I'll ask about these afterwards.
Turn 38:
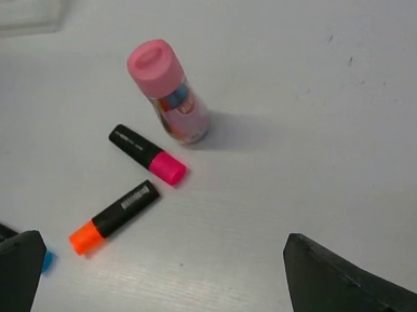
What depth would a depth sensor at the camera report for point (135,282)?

40.4cm

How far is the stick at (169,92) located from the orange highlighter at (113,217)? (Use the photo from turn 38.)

14.4cm

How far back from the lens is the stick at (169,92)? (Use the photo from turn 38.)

37.2cm

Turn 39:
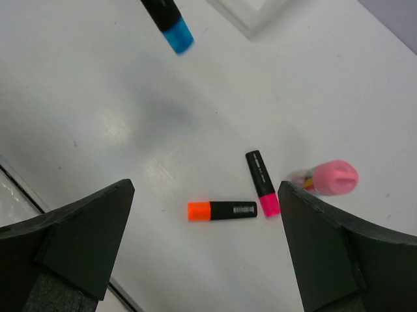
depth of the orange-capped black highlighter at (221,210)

37.6cm

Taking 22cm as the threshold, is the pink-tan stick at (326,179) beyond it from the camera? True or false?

True

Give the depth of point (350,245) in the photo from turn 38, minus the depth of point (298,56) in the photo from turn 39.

-11.6cm

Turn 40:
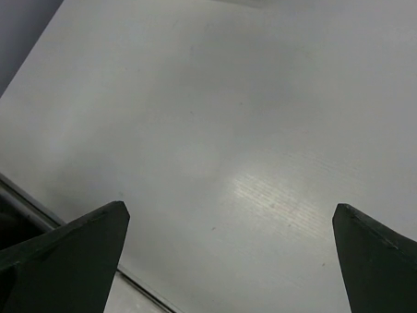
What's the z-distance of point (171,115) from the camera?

56.1cm

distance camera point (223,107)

52.5cm

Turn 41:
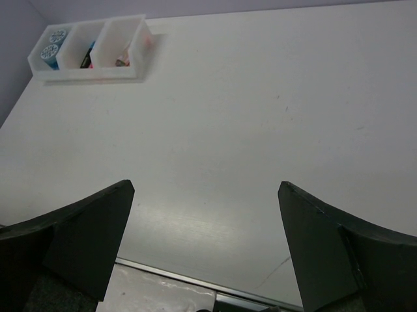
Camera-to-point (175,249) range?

48.4cm

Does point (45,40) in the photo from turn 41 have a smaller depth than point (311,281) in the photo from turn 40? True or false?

False

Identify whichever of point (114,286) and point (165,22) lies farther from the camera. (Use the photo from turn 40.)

Point (165,22)

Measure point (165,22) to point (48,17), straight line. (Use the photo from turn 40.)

33.3cm

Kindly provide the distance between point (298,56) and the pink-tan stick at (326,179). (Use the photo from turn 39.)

28.5cm

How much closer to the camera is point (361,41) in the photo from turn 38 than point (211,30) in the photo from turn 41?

26.4cm

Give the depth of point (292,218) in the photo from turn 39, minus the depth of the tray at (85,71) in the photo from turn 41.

-59.4cm

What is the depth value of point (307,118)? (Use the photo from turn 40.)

46.3cm

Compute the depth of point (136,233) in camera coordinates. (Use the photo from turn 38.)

42.7cm

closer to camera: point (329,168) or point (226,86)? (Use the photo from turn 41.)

Point (329,168)

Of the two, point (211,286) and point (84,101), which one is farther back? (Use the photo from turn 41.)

Point (84,101)

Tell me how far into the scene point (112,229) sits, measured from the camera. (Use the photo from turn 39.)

12.3cm

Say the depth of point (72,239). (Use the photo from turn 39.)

8.9cm

